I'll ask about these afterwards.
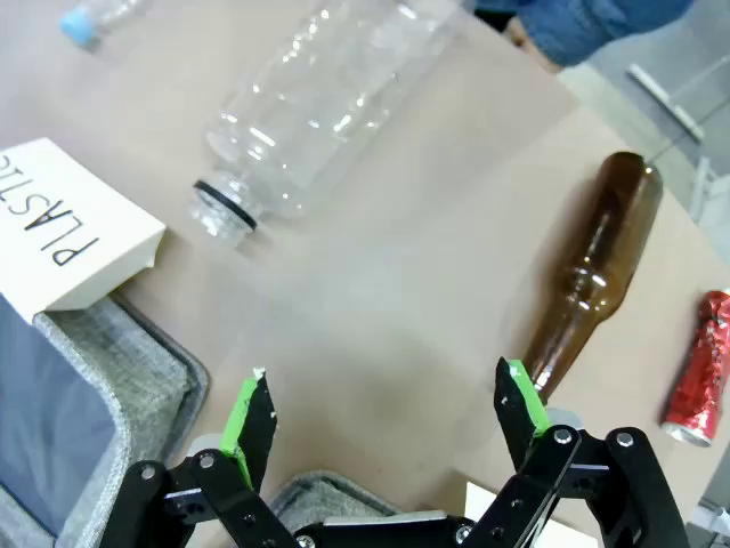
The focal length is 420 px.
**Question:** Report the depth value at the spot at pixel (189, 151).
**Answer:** roughly 226 millimeters

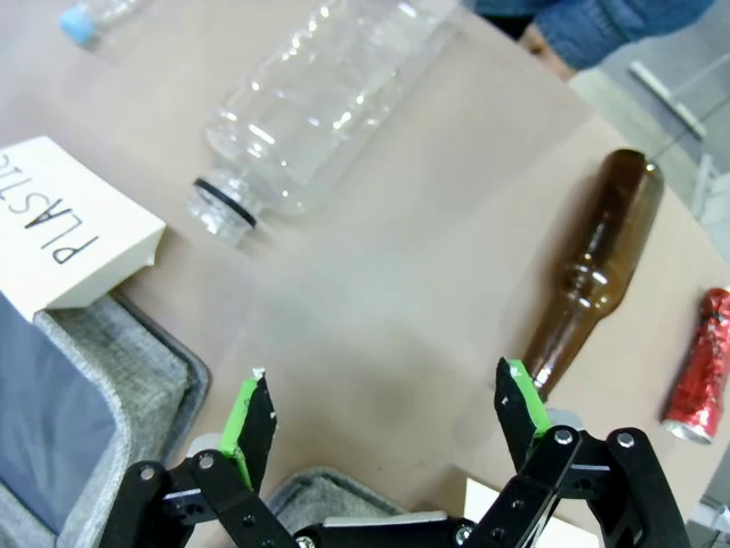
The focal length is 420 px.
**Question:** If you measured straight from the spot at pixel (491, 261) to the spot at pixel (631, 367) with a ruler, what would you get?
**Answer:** roughly 129 millimeters

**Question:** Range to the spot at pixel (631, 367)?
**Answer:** roughly 235 millimeters

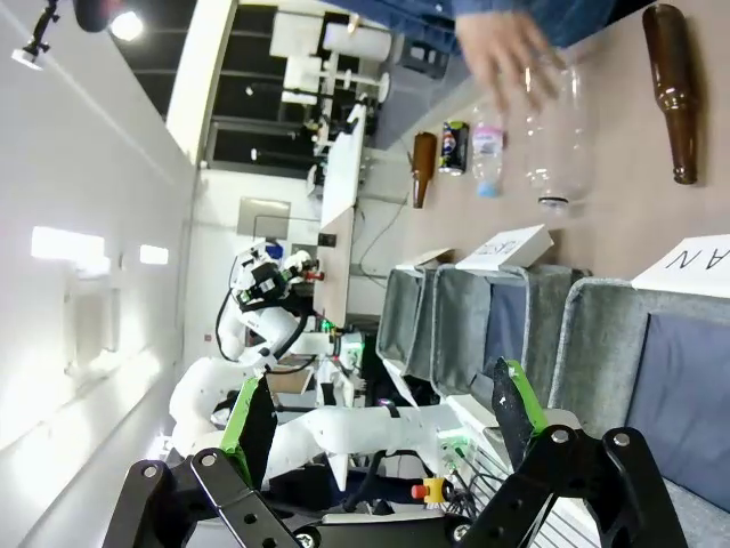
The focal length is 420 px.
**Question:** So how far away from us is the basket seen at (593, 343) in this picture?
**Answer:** roughly 385 millimeters

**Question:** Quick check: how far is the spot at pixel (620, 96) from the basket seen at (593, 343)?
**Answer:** roughly 307 millimeters

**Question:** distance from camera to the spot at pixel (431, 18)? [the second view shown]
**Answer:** roughly 219 millimeters

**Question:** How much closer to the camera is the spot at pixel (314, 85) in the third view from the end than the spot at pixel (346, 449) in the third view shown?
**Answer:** 644 millimeters

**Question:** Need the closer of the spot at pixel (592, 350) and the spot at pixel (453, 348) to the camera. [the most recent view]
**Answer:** the spot at pixel (592, 350)

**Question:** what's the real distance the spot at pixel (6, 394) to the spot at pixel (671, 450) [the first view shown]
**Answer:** roughly 465 millimeters

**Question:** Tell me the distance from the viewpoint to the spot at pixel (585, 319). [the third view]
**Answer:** roughly 381 millimeters

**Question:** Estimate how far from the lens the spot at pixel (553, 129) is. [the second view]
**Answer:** roughly 229 millimeters

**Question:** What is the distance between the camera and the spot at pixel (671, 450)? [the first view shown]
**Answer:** roughly 224 millimeters

